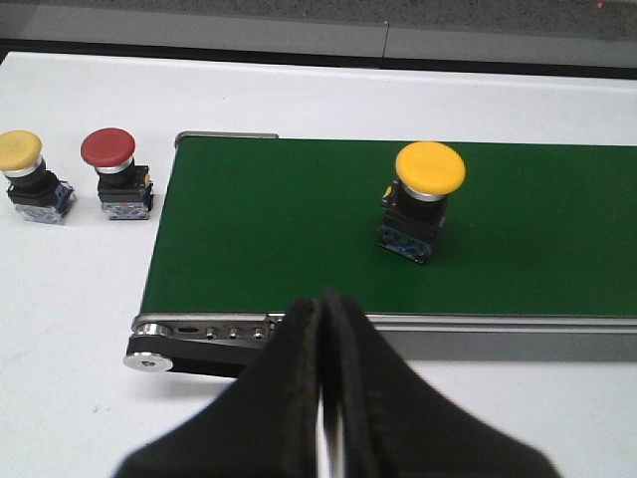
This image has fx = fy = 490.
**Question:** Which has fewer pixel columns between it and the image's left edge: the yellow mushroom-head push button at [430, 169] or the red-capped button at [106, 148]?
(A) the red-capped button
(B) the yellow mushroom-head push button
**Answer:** A

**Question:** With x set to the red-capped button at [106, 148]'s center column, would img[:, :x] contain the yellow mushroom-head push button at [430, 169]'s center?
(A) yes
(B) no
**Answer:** B

